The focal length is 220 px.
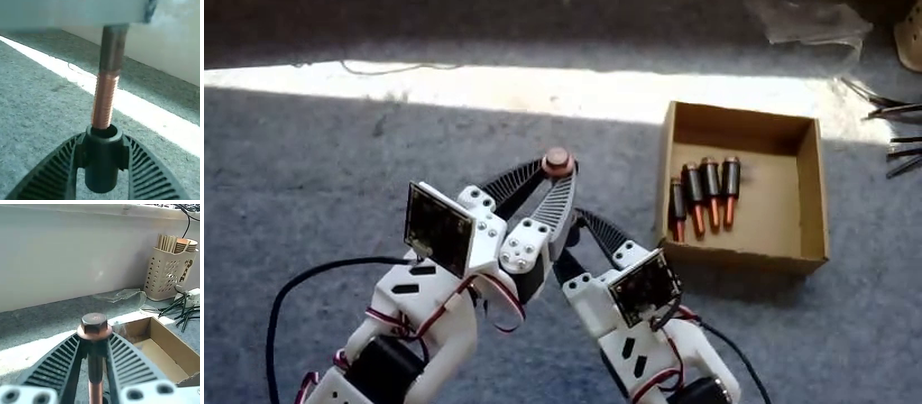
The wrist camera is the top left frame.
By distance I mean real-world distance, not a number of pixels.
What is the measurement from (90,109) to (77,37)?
11.97 inches

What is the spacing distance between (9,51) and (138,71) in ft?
0.90

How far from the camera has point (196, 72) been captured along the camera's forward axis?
445 millimetres

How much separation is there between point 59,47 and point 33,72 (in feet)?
0.43

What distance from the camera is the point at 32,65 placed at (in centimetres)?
43.9

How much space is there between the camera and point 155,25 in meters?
0.46

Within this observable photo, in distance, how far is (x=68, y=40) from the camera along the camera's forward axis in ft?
1.85

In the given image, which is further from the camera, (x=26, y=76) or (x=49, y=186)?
(x=26, y=76)

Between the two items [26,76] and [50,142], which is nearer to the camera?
[50,142]

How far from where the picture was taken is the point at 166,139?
1.023 feet

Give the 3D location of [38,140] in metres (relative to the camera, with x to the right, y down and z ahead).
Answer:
(-0.076, 0.050, 0.285)

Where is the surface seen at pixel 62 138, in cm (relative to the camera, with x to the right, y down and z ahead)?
(-4.8, 4.9, 29.2)

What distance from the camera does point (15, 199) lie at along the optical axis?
78 millimetres

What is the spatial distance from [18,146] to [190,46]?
359 millimetres

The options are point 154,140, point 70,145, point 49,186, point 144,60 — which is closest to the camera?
point 49,186

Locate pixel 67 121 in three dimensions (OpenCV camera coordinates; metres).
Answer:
(-0.046, 0.030, 0.319)

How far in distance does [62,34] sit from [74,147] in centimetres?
52.8

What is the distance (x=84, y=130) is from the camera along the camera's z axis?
308mm

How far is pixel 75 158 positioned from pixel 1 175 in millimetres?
169

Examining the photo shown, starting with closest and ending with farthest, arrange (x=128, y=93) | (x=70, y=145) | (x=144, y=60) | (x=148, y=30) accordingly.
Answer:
(x=70, y=145) → (x=128, y=93) → (x=148, y=30) → (x=144, y=60)

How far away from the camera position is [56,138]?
291 mm

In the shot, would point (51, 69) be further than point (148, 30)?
No

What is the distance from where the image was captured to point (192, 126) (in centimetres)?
34.0
